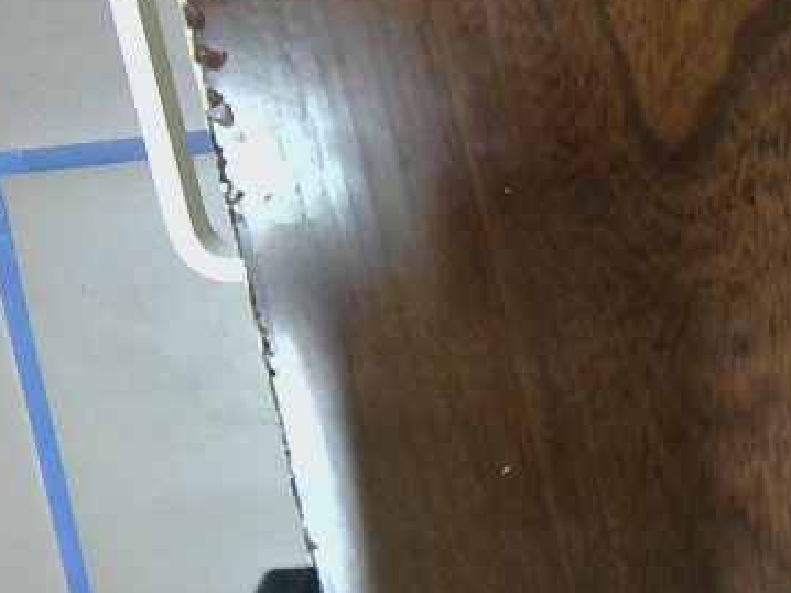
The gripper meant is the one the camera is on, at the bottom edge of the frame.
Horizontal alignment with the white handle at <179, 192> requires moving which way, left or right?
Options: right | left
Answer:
left
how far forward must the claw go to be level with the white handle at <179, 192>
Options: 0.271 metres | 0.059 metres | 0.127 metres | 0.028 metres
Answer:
0.127 metres
